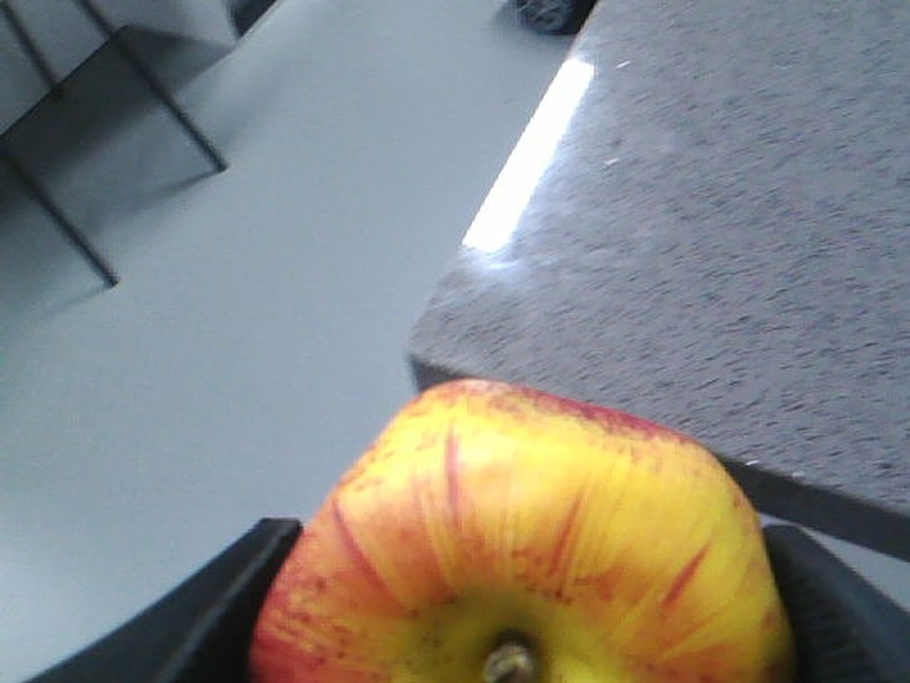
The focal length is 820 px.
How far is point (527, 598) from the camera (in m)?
0.094
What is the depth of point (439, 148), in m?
1.779
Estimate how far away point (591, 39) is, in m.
0.526
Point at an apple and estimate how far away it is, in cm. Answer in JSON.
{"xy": [526, 610], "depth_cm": 9.5}
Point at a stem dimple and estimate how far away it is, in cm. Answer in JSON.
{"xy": [511, 668], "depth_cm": 9.7}
